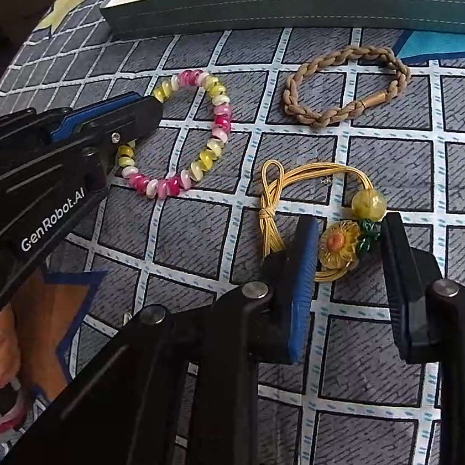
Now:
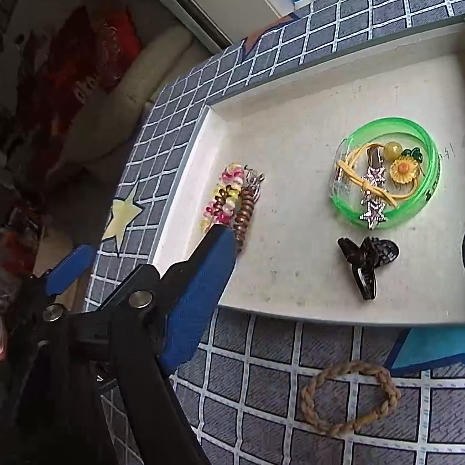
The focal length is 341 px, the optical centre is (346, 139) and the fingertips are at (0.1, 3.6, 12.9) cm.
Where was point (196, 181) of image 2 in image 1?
out of view
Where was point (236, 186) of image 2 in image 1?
out of view
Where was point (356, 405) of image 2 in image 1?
[353, 94]
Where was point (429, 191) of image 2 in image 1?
out of view
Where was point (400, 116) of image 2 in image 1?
out of view
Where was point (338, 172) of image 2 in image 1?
out of view
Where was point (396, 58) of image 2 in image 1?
out of view
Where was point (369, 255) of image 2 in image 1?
out of view
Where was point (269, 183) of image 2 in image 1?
out of view
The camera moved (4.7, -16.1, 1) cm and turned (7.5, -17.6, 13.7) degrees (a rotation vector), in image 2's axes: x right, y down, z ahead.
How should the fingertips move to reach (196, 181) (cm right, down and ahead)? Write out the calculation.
Same point in image 1: out of view, so can't triangulate
Estimated depth ≈ 33.3 cm
Right of the camera ≈ -15.9 cm
Down from the camera ≈ 4.4 cm
From the fingertips = (right, down, depth) - fingertips = (-15.9, 4.4, 33.3) - (0.1, 3.6, 12.9) = (-16.0, 0.8, 20.4) cm
Between the fingers? no
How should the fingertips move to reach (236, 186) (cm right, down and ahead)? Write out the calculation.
Same point in image 1: out of view, so can't triangulate
Estimated depth ≈ 26.7 cm
Right of the camera ≈ -9.0 cm
Down from the camera ≈ 3.8 cm
From the fingertips = (right, down, depth) - fingertips = (-9.0, 3.8, 26.7) - (0.1, 3.6, 12.9) = (-9.1, 0.2, 13.8) cm
Between the fingers? no
